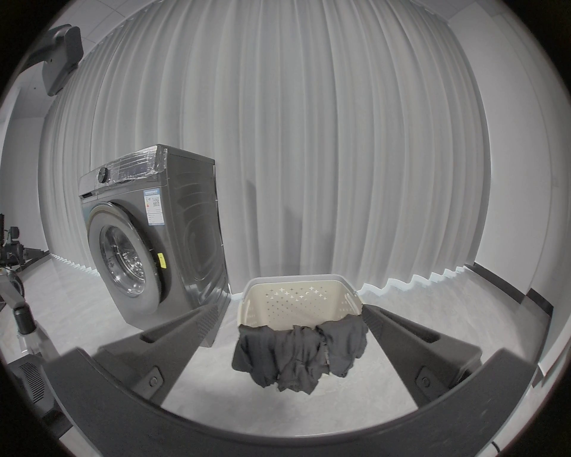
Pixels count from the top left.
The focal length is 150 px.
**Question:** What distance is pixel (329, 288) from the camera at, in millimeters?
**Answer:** Estimated at 603 millimeters.

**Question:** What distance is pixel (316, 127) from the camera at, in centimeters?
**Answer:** Looks like 70.2 centimeters.

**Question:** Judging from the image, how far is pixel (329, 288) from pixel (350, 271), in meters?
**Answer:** About 0.409 meters, straight-line.

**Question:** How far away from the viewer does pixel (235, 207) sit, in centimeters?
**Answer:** Roughly 84.0 centimeters.

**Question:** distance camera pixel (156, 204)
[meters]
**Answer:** It's roughly 0.378 meters from the lens.

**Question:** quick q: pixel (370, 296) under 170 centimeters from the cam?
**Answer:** Yes

